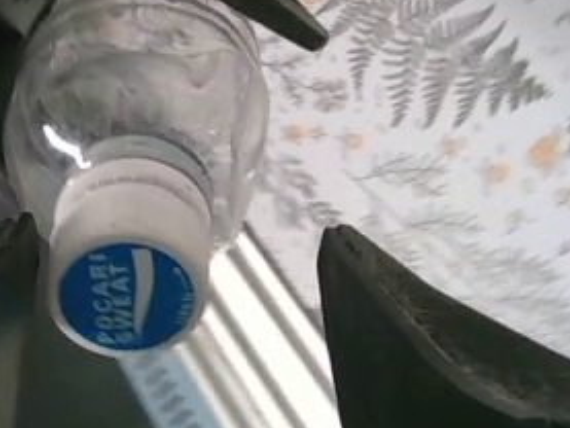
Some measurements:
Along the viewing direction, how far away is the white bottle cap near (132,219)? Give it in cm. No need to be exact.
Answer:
14 centimetres from the camera.
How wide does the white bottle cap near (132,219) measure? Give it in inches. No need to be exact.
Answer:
1 inch wide.
